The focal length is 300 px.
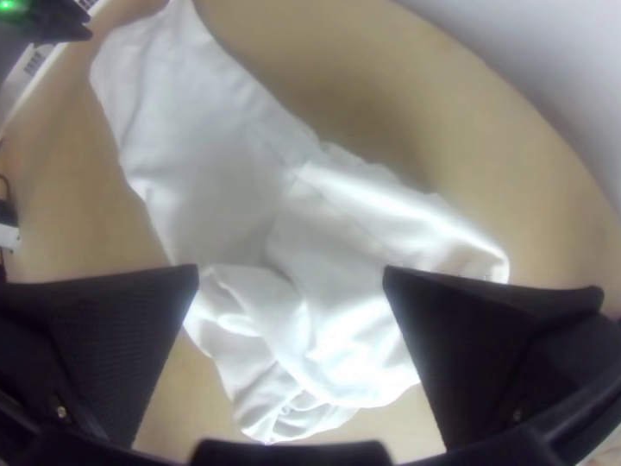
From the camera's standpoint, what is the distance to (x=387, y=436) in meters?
0.233

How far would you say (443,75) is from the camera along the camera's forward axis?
10.21 inches

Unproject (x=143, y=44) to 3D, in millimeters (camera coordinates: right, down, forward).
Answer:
(-224, -248, 290)

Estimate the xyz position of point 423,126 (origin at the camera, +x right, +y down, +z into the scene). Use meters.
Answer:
(0.110, -0.100, 0.258)

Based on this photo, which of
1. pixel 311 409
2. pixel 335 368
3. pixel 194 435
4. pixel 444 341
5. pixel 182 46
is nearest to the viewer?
pixel 444 341

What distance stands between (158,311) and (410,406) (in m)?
0.255

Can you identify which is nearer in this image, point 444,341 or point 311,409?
point 444,341

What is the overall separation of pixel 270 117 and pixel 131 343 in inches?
9.88

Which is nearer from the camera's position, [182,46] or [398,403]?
[398,403]

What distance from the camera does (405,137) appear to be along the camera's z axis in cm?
25.9

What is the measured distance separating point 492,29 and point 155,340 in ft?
1.650

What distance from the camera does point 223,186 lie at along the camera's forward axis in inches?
10.31

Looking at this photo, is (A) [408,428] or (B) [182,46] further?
(B) [182,46]

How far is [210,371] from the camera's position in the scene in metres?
0.262

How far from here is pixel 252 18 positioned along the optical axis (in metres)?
0.299

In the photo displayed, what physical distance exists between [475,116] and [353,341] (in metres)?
0.242

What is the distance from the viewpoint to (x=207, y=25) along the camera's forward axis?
1.012ft

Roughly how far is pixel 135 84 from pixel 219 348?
325 millimetres

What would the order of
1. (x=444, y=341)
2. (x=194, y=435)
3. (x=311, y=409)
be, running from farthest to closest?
(x=194, y=435) > (x=311, y=409) > (x=444, y=341)

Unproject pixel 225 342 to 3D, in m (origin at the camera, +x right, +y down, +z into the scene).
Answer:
(-0.070, 0.094, 0.232)

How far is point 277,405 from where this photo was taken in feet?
0.653

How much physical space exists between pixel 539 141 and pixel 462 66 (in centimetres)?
11.9

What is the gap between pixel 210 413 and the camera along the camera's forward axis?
258 millimetres
